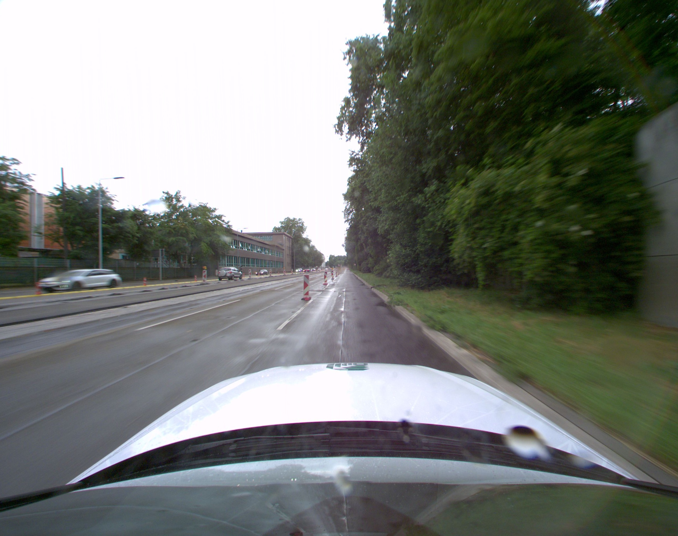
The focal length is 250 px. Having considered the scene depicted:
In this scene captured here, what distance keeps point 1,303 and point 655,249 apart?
71.5 ft

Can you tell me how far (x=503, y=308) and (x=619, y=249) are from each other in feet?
9.84

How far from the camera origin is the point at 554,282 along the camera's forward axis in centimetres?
630

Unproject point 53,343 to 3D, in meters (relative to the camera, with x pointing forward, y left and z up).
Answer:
(5.36, 6.12, -1.61)

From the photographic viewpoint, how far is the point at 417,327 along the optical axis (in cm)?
648

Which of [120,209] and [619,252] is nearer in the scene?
[619,252]

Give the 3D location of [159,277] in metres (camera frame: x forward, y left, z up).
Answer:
(36.10, 26.25, -1.57)

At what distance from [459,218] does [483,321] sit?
3.17 meters

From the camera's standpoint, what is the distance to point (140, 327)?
666 cm

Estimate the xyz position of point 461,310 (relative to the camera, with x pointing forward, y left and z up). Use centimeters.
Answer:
(738, -343, -127)

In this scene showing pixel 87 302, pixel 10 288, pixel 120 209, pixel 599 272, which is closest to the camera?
pixel 599 272

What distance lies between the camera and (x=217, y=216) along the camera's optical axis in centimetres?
4805

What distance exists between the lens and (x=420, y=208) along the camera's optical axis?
14864mm

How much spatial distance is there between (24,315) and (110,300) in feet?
11.1

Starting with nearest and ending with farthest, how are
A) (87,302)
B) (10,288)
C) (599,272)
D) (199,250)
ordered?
(599,272) < (87,302) < (10,288) < (199,250)

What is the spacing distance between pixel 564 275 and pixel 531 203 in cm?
195

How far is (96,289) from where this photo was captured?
17.1 m

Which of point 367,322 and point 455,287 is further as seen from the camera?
point 455,287

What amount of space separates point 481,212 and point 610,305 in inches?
160

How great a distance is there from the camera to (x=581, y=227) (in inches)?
232

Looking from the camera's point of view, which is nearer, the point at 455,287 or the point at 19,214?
the point at 455,287

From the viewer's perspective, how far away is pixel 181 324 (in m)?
7.03

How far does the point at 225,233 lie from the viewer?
46.3 metres
